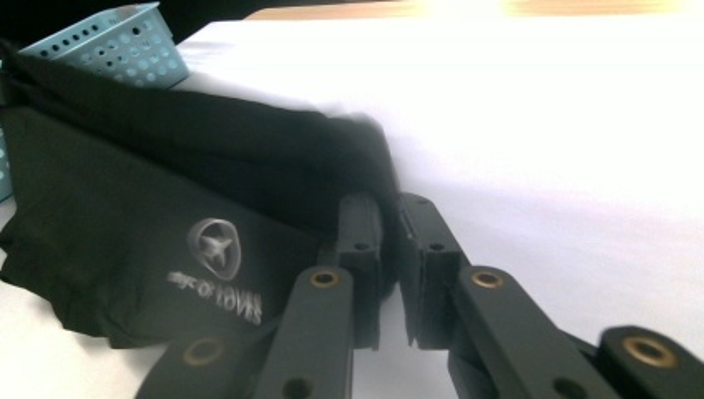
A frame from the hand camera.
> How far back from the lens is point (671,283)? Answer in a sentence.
In camera coordinates, point (671,283) has a depth of 13.5 centimeters.
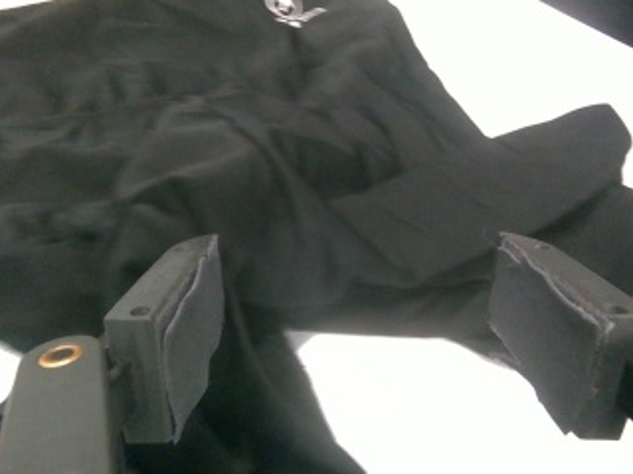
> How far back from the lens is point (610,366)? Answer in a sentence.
In camera coordinates, point (610,366) has a depth of 6.6 centimeters.
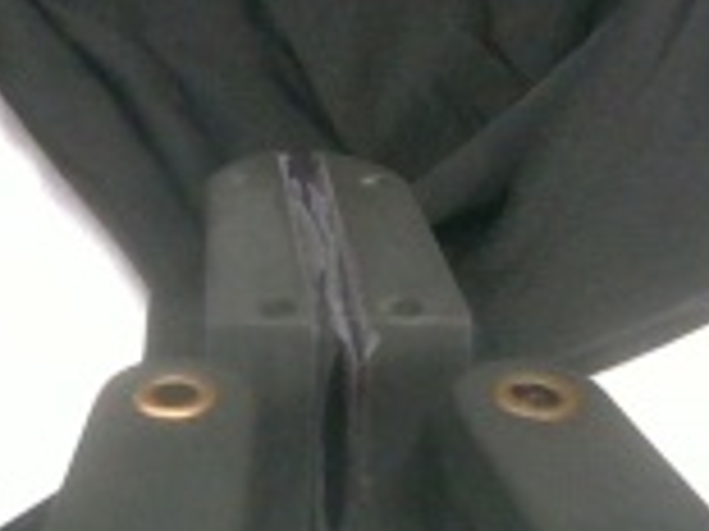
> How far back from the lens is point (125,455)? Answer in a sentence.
In camera coordinates, point (125,455) has a depth of 6.5 centimeters.
